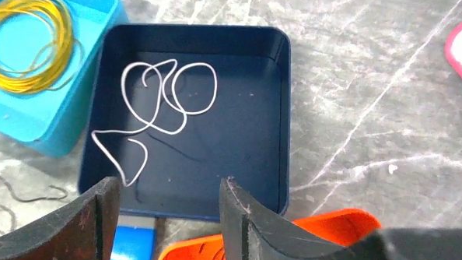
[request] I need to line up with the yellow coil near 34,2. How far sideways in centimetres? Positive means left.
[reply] 17
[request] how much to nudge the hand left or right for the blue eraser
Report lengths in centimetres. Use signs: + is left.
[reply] 4
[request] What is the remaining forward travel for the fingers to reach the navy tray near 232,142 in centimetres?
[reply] 15
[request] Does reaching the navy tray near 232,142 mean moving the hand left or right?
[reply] right
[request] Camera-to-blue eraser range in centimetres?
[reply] 32
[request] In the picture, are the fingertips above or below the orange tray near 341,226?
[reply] above
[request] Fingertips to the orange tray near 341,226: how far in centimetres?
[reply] 24
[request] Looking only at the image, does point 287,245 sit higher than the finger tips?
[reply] no
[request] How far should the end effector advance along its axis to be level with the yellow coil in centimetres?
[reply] 31
